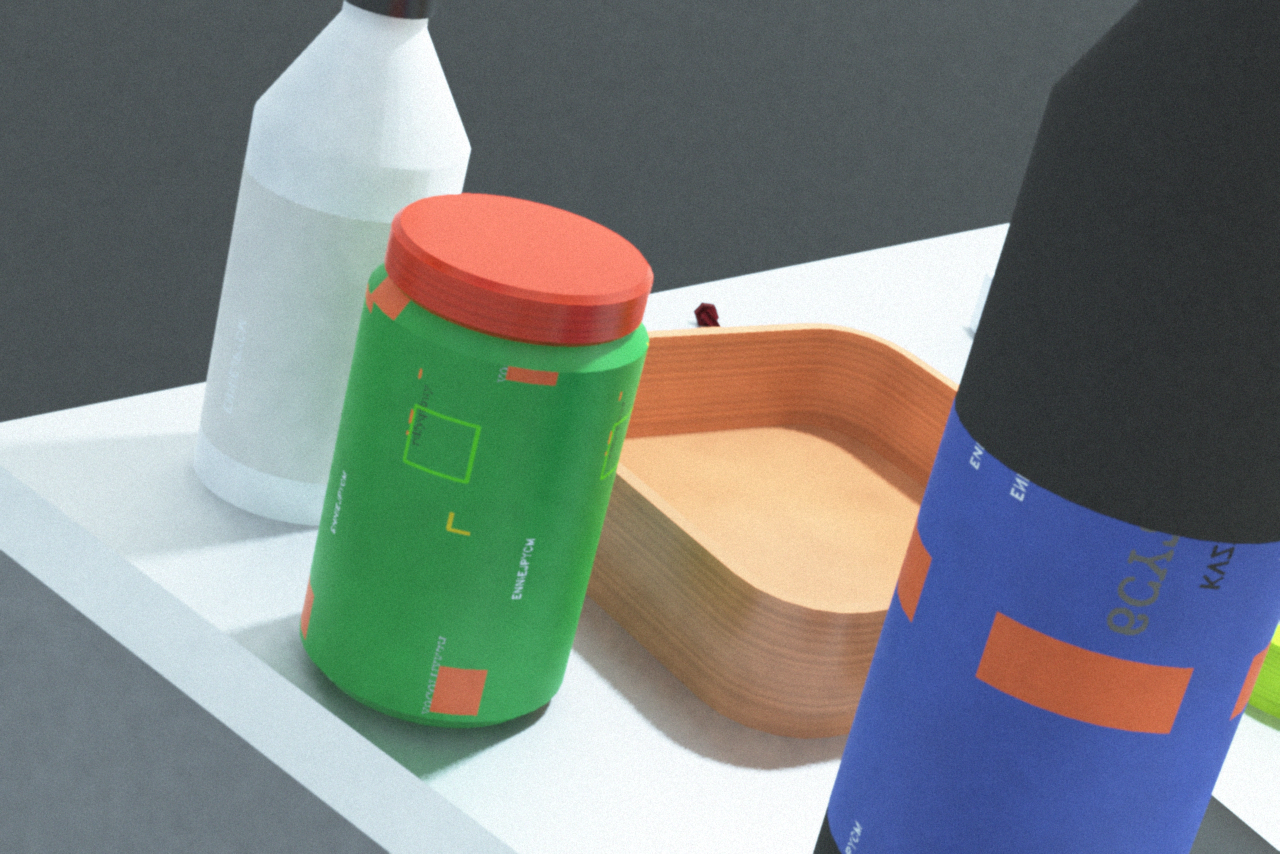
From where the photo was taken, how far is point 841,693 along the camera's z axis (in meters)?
0.72

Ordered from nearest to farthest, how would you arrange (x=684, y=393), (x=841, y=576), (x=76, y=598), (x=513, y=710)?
1. (x=76, y=598)
2. (x=513, y=710)
3. (x=841, y=576)
4. (x=684, y=393)

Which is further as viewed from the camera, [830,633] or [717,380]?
[717,380]

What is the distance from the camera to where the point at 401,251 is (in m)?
0.64

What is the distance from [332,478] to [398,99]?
124mm

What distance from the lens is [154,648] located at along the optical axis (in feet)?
1.48

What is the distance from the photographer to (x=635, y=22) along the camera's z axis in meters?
4.16

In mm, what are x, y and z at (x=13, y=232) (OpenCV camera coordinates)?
(-701, -218, 2697)

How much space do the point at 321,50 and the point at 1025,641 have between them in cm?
30.7

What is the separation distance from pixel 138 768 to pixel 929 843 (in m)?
0.20

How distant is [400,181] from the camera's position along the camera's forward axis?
2.378 ft

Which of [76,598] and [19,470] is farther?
[19,470]

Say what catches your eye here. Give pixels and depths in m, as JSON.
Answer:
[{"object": "bolt", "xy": [707, 315], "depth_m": 1.000}]

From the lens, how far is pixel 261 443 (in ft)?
2.49

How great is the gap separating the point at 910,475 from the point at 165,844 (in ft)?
1.64

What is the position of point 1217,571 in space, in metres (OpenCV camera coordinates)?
(0.127, 0.032, 0.531)

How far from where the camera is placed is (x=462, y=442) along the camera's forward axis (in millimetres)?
636

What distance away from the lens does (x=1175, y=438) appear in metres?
0.52
